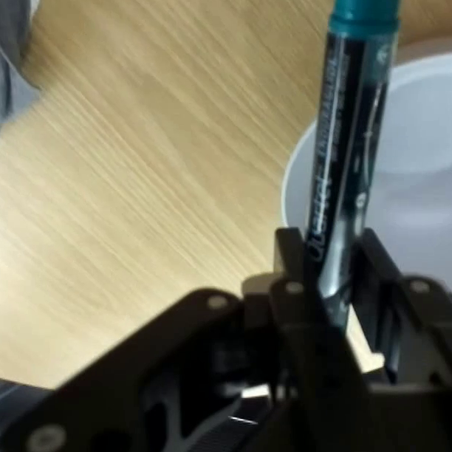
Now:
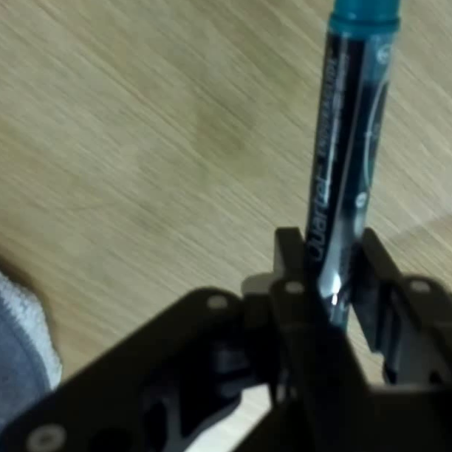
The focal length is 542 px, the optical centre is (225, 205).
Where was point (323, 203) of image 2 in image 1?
moved
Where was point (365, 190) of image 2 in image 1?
moved
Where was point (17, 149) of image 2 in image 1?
out of view
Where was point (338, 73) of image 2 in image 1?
moved
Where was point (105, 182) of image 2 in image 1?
out of view
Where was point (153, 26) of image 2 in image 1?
out of view
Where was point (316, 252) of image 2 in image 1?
on the gripper
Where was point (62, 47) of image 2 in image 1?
out of view
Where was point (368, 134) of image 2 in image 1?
moved
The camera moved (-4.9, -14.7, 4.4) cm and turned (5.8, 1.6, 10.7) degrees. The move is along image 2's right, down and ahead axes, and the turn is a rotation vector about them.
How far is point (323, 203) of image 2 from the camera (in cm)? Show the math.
In image 1: it moved, so can't triangulate
Depth by eye ≈ 14.0 cm
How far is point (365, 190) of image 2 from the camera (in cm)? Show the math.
In image 1: it moved, so can't triangulate
Depth by eye ≈ 13.9 cm
